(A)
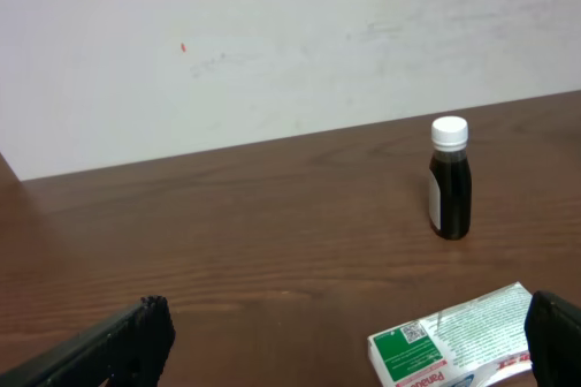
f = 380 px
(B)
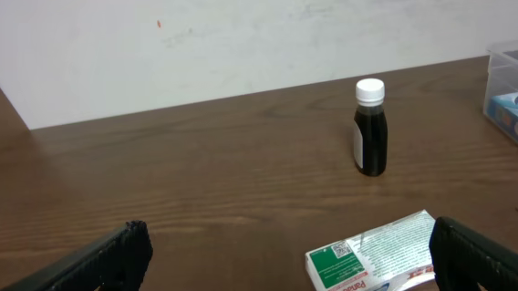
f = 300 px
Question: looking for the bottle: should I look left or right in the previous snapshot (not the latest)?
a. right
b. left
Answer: a

